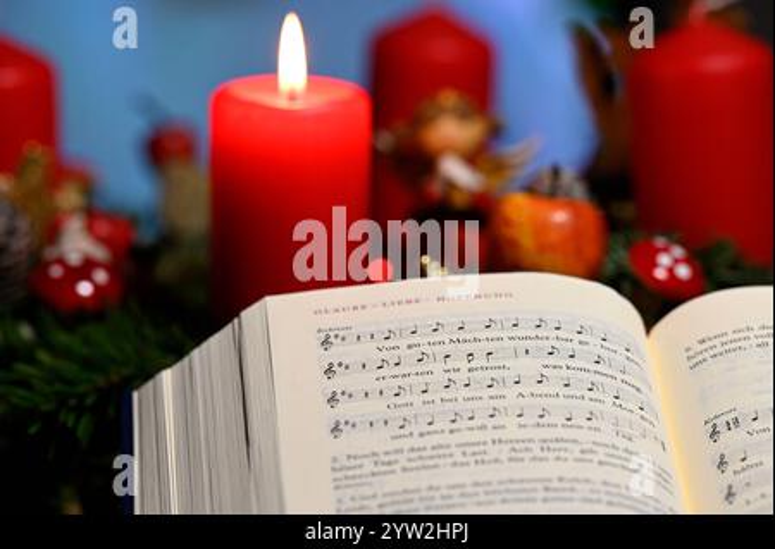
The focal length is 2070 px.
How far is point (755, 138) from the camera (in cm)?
80.5
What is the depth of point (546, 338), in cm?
64.0
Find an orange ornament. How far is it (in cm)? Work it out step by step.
Location: (550, 234)
Edges: (491, 224), (607, 245)
Size in the image = sqrt((607 - 491)^2 + (245 - 224)^2) = 118 px
True size ≈ 4.1 cm
Distance from the camera = focal length * true size / size in the image = 2070 * 4.1 / 118 = 71.9 cm
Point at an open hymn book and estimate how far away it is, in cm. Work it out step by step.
Location: (465, 403)
Edges: (135, 419), (770, 393)
Size in the image = sqrt((770 - 135)^2 + (419 - 393)^2) = 636 px
True size ≈ 19.4 cm
Distance from the camera = focal length * true size / size in the image = 2070 * 19.4 / 636 = 63.1 cm
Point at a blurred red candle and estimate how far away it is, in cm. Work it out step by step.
Location: (283, 171)
Edges: (231, 315), (297, 19)
Size in the image = sqrt((297 - 231)^2 + (315 - 19)^2) = 303 px
True size ≈ 10.1 cm
Distance from the camera = focal length * true size / size in the image = 2070 * 10.1 / 303 = 69.0 cm
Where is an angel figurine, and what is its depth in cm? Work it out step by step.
Location: (453, 154)
Edges: (383, 133), (517, 176)
Size in the image = sqrt((517 - 383)^2 + (176 - 133)^2) = 141 px
True size ≈ 5.6 cm
Distance from the camera = focal length * true size / size in the image = 2070 * 5.6 / 141 = 82.2 cm
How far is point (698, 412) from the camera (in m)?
0.644
